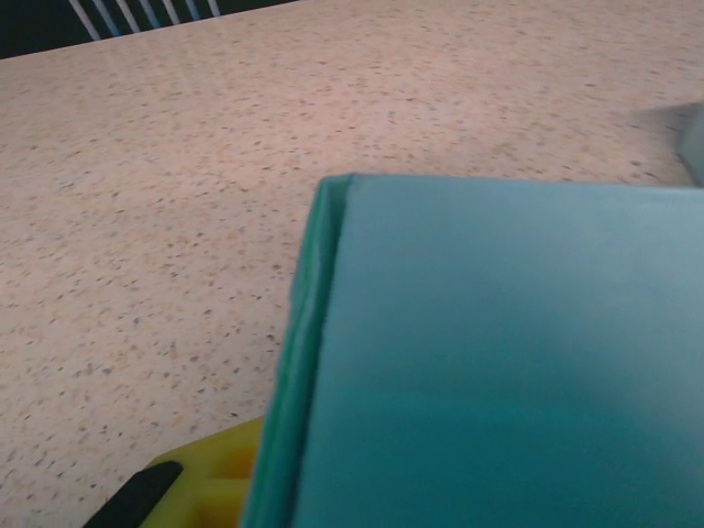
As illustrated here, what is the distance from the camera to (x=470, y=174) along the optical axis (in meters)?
0.234

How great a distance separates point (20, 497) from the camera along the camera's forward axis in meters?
0.169

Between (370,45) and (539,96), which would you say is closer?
(539,96)

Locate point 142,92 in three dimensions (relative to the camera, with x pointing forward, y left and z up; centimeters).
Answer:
(32.3, 15.9, 13.0)

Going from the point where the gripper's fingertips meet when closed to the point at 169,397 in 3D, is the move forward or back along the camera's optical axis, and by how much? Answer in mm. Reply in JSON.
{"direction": "forward", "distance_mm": 91}

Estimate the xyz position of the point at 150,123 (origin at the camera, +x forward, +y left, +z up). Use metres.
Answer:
(0.299, 0.142, 0.098)

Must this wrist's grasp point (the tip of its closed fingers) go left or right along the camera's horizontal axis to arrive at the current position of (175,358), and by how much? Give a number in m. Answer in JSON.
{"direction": "left", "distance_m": 0.082}

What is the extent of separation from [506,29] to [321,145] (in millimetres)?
170

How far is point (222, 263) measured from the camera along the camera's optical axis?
221mm

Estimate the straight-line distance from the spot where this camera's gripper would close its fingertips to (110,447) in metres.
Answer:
0.136

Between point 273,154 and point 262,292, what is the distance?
0.098 m

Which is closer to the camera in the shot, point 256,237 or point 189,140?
point 256,237

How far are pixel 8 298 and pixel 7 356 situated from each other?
0.037 m

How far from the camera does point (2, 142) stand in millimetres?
310

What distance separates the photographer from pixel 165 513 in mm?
53

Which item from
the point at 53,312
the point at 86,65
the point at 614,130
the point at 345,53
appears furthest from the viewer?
the point at 86,65

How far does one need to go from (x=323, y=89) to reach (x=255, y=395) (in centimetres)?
21.1

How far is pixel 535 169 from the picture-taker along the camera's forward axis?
0.753 ft

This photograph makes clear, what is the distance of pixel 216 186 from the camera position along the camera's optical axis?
0.254 metres

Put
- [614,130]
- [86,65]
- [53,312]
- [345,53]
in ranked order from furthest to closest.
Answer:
[86,65]
[345,53]
[614,130]
[53,312]

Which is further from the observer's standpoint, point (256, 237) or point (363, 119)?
point (363, 119)

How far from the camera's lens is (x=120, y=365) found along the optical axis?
0.641 feet

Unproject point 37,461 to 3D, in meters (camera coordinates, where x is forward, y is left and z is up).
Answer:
(0.176, 0.130, -0.082)

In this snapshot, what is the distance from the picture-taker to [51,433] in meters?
0.182

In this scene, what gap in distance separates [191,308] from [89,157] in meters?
0.156

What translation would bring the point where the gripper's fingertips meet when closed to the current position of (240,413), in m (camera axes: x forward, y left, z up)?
(0.083, 0.047, -0.028)

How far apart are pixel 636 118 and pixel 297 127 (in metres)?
0.200
